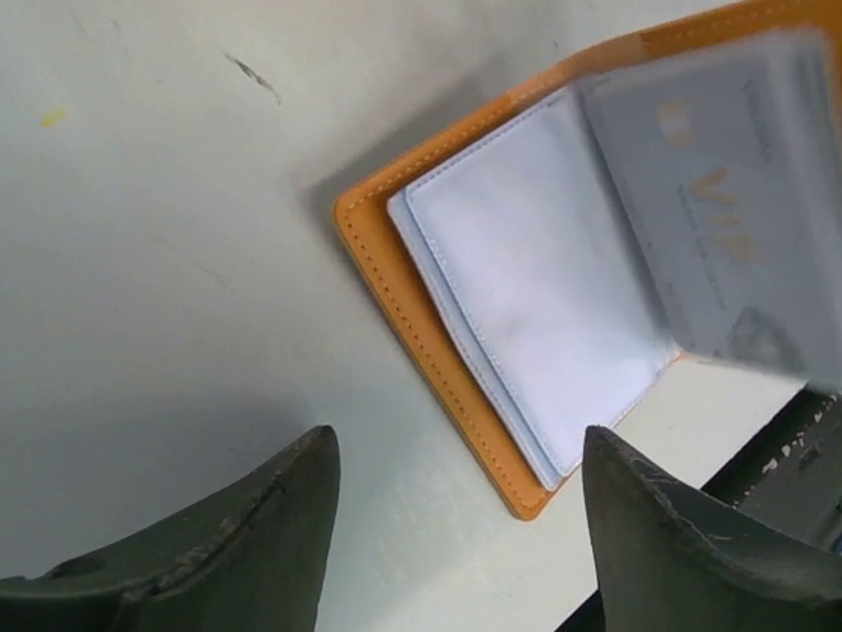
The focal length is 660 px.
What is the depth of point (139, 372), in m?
0.13
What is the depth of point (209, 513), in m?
0.09
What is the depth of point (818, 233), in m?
0.15
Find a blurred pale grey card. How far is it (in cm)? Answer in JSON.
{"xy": [730, 210], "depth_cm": 16.6}
